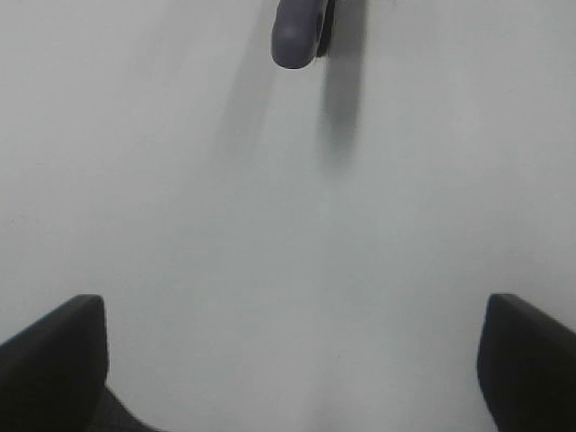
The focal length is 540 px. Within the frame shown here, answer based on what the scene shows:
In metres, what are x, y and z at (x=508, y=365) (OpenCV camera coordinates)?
(0.044, 0.030, 0.109)

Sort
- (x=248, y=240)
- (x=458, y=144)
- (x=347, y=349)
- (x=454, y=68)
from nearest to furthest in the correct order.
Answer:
(x=347, y=349), (x=248, y=240), (x=458, y=144), (x=454, y=68)

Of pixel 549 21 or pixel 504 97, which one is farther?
pixel 549 21

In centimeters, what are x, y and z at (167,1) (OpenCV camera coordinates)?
(-11.4, -20.3, 50.7)

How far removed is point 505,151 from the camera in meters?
0.429

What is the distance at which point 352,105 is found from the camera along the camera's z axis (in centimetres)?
44.9

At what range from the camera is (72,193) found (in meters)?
0.392

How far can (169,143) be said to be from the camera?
16.50 inches

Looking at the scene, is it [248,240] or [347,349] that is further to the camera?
[248,240]

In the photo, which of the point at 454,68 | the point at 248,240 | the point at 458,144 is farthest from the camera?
the point at 454,68

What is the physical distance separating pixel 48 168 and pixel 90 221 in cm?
5.9

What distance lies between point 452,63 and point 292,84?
0.149 metres

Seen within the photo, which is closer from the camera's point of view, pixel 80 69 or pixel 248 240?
pixel 248 240

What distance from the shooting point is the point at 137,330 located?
34.3 cm

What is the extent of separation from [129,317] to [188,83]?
20.6 centimetres

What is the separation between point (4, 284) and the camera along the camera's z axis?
355mm

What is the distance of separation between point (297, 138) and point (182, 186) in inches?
3.90

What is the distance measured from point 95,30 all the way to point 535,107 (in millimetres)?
391

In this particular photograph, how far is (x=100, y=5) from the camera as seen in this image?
499 mm

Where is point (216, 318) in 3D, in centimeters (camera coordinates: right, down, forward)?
(-4.5, 6.5, 34.8)

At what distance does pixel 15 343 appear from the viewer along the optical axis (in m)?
0.095

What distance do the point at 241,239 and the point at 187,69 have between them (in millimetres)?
174

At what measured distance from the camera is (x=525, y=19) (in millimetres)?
515
